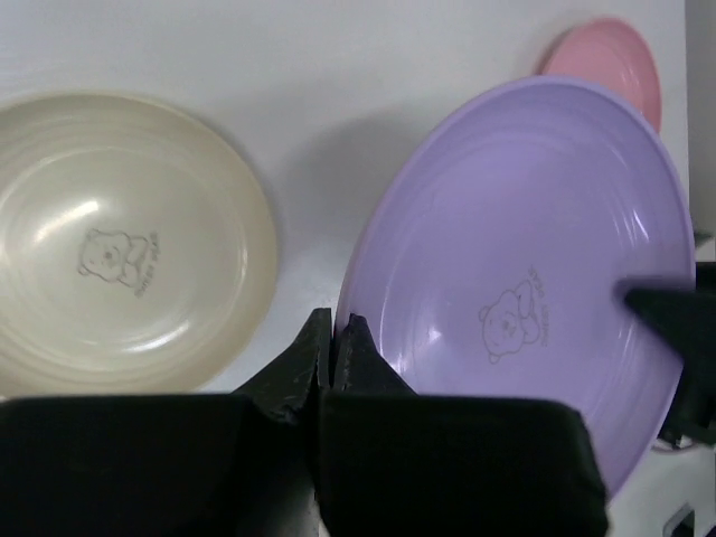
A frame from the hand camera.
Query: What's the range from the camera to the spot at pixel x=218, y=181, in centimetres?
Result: Roughly 30.4 cm
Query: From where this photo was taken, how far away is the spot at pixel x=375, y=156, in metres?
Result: Roughly 0.358 m
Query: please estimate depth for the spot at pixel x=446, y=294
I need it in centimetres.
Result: Roughly 17.4 cm
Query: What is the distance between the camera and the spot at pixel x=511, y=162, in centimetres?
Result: Roughly 17.3 cm
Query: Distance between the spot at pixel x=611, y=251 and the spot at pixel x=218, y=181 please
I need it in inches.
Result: Roughly 9.6 in
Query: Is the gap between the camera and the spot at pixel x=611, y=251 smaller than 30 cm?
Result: Yes
